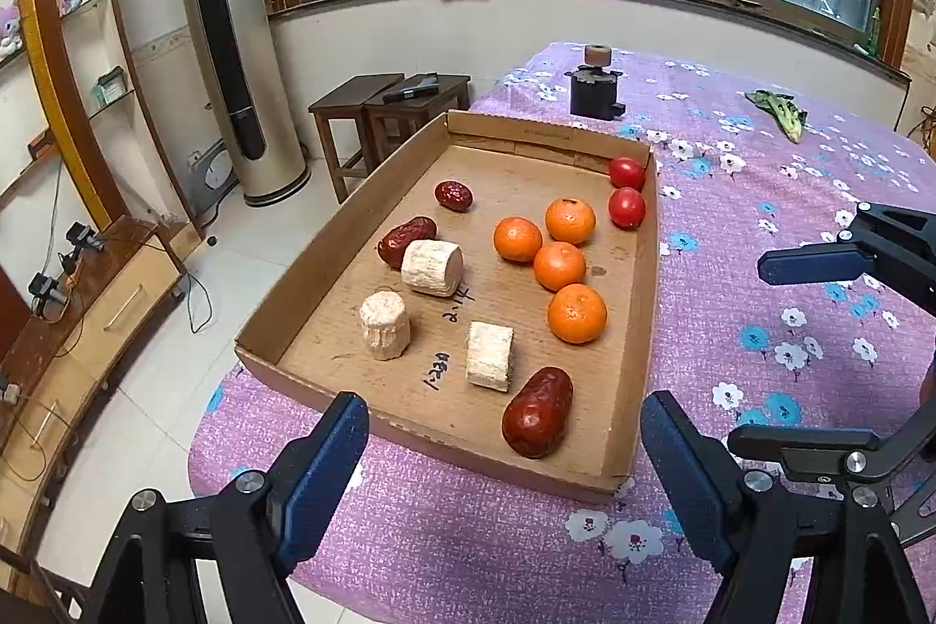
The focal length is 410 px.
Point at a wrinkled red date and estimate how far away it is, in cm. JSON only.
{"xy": [421, 228], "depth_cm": 27.0}
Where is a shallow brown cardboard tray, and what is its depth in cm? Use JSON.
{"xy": [302, 343], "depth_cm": 23.1}
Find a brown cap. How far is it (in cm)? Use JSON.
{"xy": [596, 55], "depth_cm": 42.9}
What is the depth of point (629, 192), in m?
0.306
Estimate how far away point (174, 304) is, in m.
1.301
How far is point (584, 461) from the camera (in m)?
0.189
